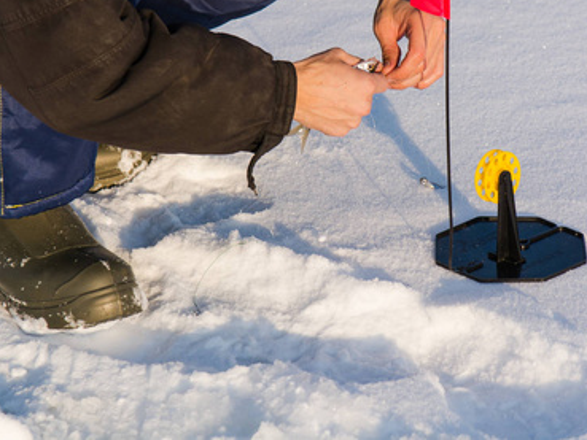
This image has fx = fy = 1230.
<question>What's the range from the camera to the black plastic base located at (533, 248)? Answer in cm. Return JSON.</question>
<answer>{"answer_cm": 158}</answer>
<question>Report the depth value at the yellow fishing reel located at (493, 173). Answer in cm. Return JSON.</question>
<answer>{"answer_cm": 154}</answer>
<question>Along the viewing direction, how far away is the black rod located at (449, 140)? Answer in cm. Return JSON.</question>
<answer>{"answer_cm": 159}</answer>
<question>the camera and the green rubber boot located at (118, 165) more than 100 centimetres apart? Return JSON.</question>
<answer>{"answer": true}</answer>
